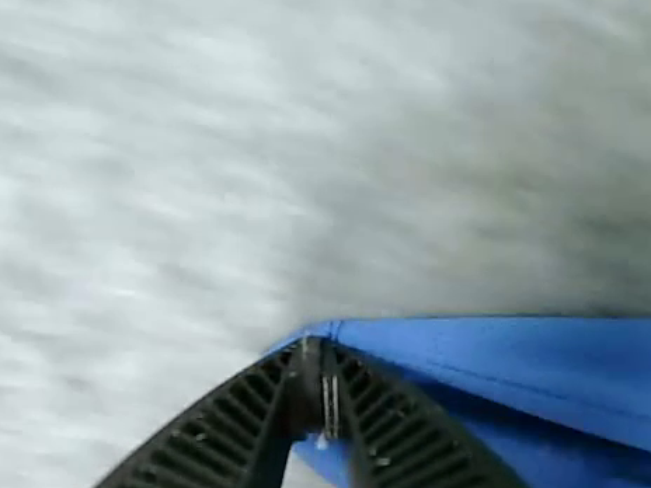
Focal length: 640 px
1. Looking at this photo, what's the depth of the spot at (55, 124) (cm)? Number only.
11.4
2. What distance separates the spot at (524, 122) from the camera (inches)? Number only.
4.4
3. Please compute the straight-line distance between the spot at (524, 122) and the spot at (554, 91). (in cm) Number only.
0.7
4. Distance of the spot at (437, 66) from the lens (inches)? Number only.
4.3
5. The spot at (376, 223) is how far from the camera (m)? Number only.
0.120
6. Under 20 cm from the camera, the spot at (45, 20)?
yes
